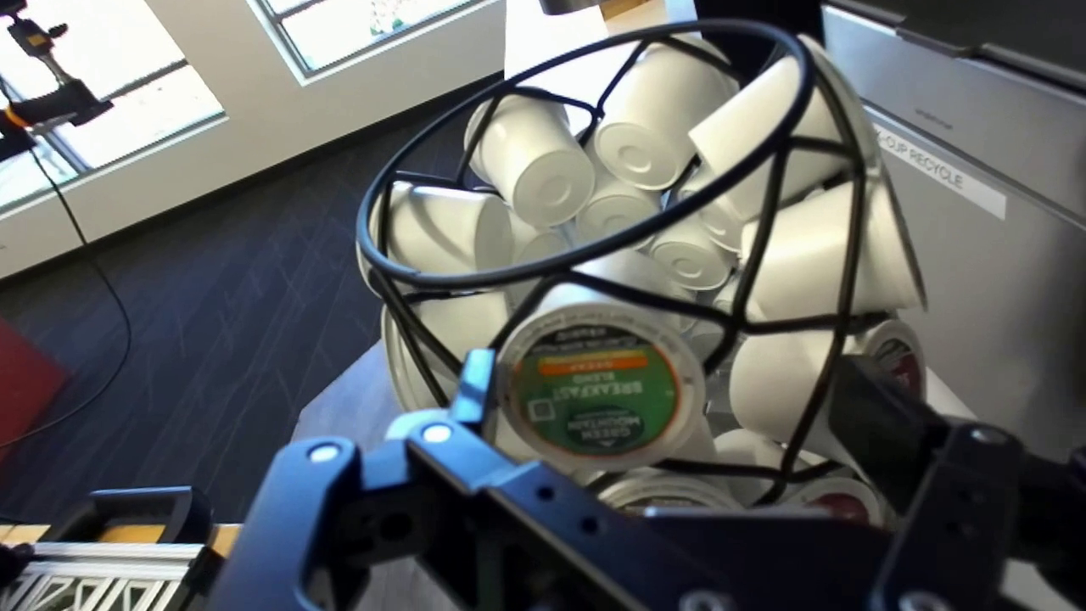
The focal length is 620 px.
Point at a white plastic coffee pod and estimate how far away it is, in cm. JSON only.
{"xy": [673, 87], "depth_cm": 24.1}
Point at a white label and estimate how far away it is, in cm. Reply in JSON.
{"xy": [903, 149], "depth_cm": 31.0}
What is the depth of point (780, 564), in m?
0.09
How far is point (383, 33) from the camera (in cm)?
381.1
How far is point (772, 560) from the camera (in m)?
0.09
